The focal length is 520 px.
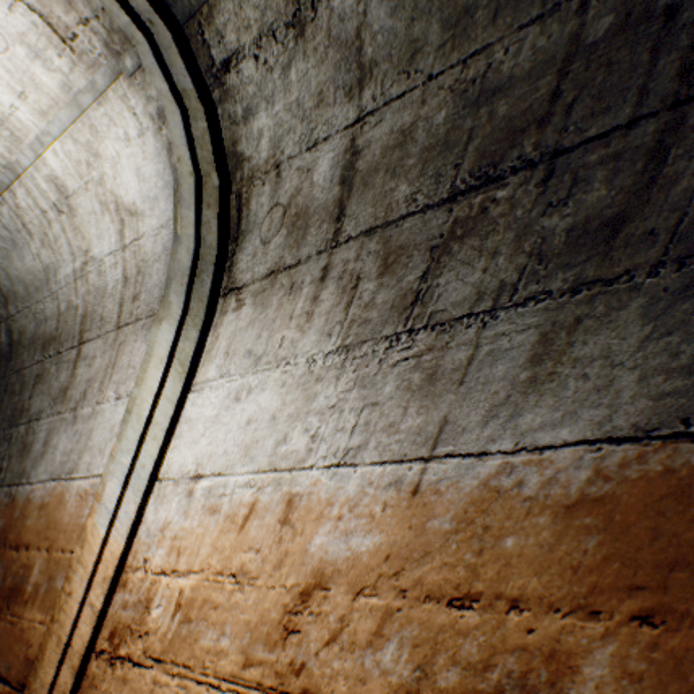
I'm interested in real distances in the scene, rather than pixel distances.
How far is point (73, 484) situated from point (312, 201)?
5.05 ft

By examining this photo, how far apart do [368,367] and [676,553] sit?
65 centimetres

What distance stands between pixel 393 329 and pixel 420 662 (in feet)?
2.25

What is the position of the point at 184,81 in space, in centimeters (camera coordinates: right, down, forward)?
(-43, -70, 127)

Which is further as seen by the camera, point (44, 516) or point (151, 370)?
point (44, 516)

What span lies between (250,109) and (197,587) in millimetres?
1375

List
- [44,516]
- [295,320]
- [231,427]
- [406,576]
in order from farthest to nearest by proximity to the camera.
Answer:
[44,516] > [231,427] > [295,320] > [406,576]

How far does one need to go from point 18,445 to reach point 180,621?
4.64ft

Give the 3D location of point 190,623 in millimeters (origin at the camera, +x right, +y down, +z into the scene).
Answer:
(-465, 800, 1547)

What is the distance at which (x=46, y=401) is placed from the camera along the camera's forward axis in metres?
2.28

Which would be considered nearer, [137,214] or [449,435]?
[449,435]

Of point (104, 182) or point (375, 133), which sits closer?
point (375, 133)

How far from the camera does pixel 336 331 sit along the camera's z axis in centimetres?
134

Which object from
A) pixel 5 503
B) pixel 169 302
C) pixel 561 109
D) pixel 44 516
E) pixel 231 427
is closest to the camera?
pixel 561 109

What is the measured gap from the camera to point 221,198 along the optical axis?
4.78 feet

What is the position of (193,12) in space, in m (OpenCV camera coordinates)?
(-0.37, -0.82, 1.17)

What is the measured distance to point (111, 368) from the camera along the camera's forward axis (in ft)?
6.46

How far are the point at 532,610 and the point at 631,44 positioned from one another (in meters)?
1.03

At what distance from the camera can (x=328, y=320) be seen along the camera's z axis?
1.36 m

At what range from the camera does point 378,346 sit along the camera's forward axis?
4.16ft

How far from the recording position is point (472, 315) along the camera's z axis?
1.14 m

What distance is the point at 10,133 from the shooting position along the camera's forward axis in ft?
5.25

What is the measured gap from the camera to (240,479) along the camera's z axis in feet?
4.89
